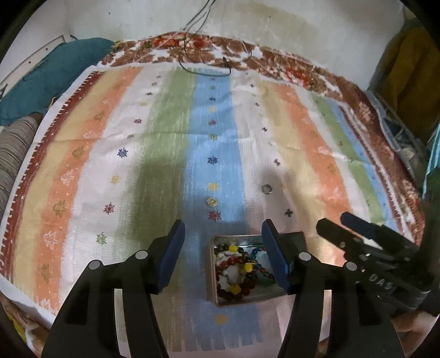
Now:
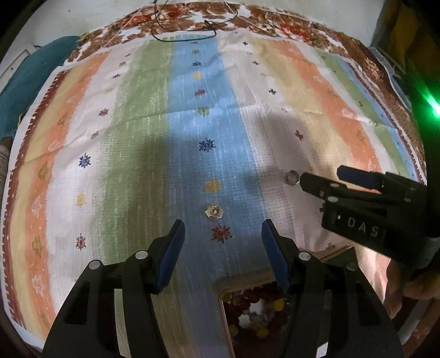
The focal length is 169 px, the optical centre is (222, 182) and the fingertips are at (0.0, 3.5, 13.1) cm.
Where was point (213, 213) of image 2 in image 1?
[211, 202]
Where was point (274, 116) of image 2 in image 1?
[261, 147]
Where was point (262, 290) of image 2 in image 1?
[239, 257]
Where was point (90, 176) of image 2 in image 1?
[125, 165]
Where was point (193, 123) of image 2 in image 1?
[205, 144]
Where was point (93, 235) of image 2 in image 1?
[123, 204]
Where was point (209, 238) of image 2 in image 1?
[206, 217]
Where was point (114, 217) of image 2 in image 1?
[143, 194]
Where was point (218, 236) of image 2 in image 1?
[212, 217]
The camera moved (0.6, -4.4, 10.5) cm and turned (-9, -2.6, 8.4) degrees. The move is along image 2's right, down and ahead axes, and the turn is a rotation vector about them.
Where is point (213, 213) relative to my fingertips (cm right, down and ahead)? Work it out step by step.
Match in image 1: (211, 202)
Lens distortion: small
Without the rotation = (211, 202) rotated by (9, 2.6, -8.4) degrees = (220, 176)
Parallax in y = 176 - 213 = -37 px
Pixels from centre = 176 - 182 = -6 px
Depth = (focal length * move down - pixels from centre * move ahead) / parallax = (169 * (-4.4) - (-6) * 10.5) / (-37) = (-743.6 - (-63)) / (-37) = -680.6 / (-37) = 18.4 cm
Right of the camera = (x - centre x) * depth / focal length = (213 - 222) * 18.4 / 169 = -1.0 cm
Down from the camera = (y - centre y) * depth / focal length = (213 - 182) * 18.4 / 169 = 3.4 cm
Offset = (right, down, depth) - fingertips = (-1.0, 3.4, 18.4) - (0.0, 3.5, 13.1) = (-1.0, -0.1, 5.3) cm
Would closing now pinch that exact spot? no
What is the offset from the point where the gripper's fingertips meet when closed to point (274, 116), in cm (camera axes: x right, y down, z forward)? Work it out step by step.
Match in image 1: (261, 147)
Lens distortion: too large to triangulate
Depth by eye: about 24.8 cm
Right of the camera: about 8.2 cm
Down from the camera: about -10.5 cm
Offset = (right, down, depth) - fingertips = (8.2, -10.5, 24.8) - (0.0, 3.5, 13.1) = (8.2, -14.0, 11.7) cm
Would closing now pinch that exact spot? no
